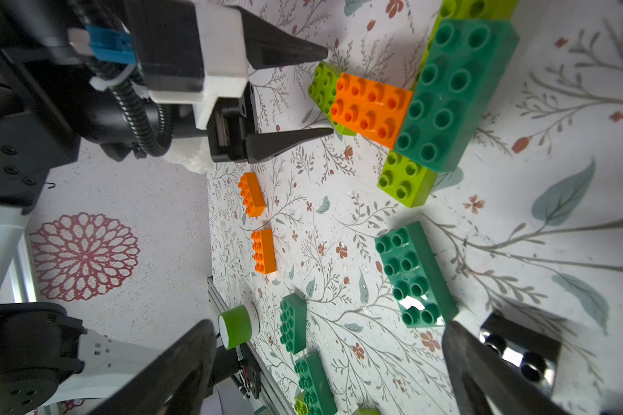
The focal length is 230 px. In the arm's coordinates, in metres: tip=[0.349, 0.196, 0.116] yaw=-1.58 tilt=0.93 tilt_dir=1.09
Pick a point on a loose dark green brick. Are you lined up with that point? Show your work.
Loose dark green brick: at (414, 273)
Spot straight below the gripper: (438, 276)
Gap right in the image ≈ -0.014 m
Gap up in the image ≈ 0.000 m
Image right, in the arm's axes = (cos(yaw), sin(yaw)) = (cos(-1.58), sin(-1.58)) = (-0.009, -1.000)
Image up, in the arm's axes = (-sin(yaw), cos(yaw)) = (1.000, -0.009)
Move = gap right × image right + gap up × image up = -0.014 × (-0.009, -1.000) + 0.000 × (1.000, -0.009) = (0.000, 0.014) m
Goal = tip + move = (0.349, 0.196) + (0.000, 0.014) = (0.349, 0.210) m
Length of the move = √(0.000² + 0.014²) = 0.014 m
Lined up (within 0.02 m)? 0.014 < 0.02, so yes
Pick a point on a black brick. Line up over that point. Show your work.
Black brick: at (517, 352)
Spot straight below the gripper: (438, 276)
Gap right in the image ≈ 0.044 m
Gap up in the image ≈ -0.023 m
Image right, in the arm's axes = (cos(yaw), sin(yaw)) = (cos(-1.58), sin(-1.58)) = (-0.009, -1.000)
Image up, in the arm's axes = (-sin(yaw), cos(yaw)) = (1.000, -0.009)
Move = gap right × image right + gap up × image up = 0.044 × (-0.009, -1.000) + (-0.023) × (1.000, -0.009) = (-0.023, -0.044) m
Goal = tip + move = (0.349, 0.196) + (-0.023, -0.044) = (0.326, 0.152) m
Length of the move = √((-0.023)² + (-0.044)²) = 0.050 m
Lined up before the move (within 0.02 m)? 0.050 ≥ 0.02, so no
